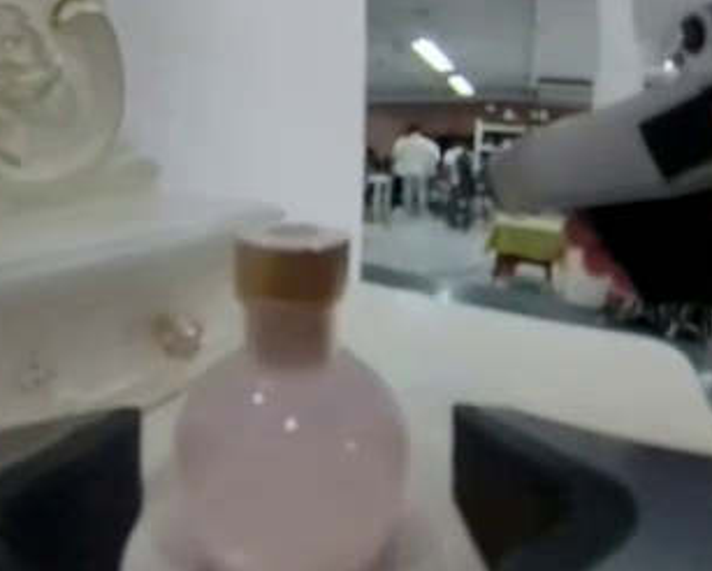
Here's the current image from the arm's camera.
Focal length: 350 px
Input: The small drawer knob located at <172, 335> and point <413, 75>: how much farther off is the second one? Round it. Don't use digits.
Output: four hundred twenty-four centimetres
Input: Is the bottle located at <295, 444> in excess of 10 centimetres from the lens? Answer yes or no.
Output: no
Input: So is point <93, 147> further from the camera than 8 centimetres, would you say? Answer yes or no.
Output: yes
